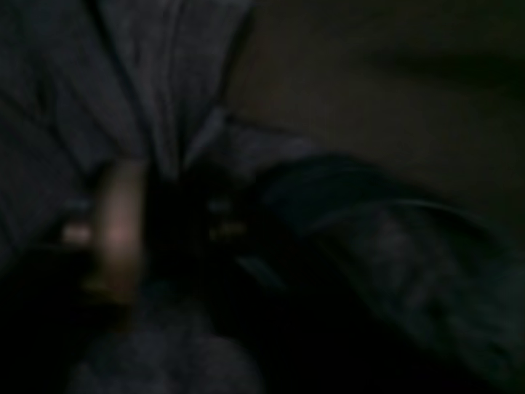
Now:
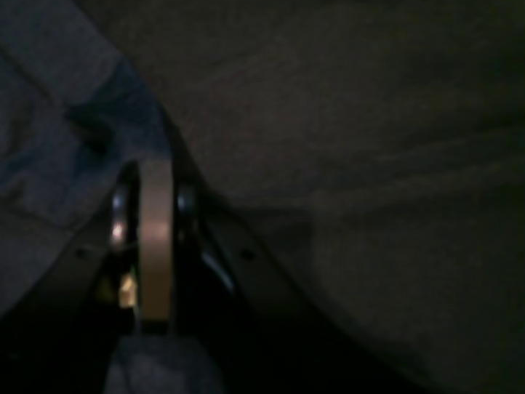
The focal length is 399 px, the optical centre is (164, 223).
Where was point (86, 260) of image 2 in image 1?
on the gripper
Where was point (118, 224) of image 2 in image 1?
on the gripper
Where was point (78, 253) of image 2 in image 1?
on the gripper
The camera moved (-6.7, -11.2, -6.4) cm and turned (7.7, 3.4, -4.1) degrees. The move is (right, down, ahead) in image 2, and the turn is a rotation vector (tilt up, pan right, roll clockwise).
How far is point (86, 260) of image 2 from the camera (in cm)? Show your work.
Same point in image 1: it moves with the camera, so can't triangulate
Depth by eye ≈ 8.1 cm
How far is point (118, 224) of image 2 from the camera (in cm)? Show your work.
Same point in image 1: it moves with the camera, so can't triangulate
Depth by eye ≈ 9.3 cm
